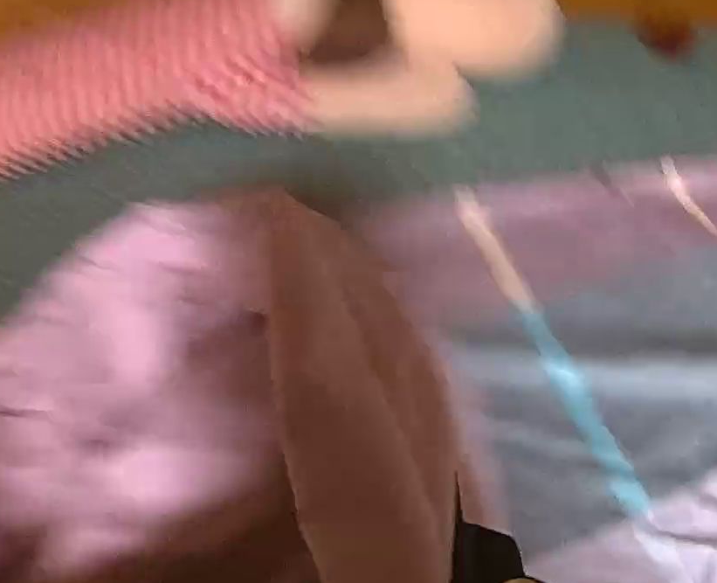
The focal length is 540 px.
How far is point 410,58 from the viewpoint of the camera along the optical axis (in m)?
0.553

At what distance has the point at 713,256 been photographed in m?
0.368

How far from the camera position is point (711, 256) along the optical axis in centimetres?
36.9

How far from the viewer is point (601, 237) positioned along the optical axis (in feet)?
1.296

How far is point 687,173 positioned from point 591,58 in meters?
0.362

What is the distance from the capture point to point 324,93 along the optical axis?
0.538 metres

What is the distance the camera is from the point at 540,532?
0.778 ft

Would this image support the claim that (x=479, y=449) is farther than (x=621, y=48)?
No

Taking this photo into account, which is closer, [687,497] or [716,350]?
[687,497]

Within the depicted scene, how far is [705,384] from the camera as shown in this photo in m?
0.285

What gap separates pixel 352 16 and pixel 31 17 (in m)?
0.636

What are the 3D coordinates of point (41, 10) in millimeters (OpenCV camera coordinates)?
(-563, -496, 722)

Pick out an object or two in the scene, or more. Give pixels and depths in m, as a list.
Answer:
- teal-green bedcover [655, 107]: 0.593 m

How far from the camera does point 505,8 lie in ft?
1.826

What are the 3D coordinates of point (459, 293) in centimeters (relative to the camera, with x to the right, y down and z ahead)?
(6.9, 0.1, 36.5)

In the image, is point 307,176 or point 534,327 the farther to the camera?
point 307,176

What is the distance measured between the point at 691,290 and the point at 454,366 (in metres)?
0.195

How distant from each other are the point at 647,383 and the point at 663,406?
1.8 cm
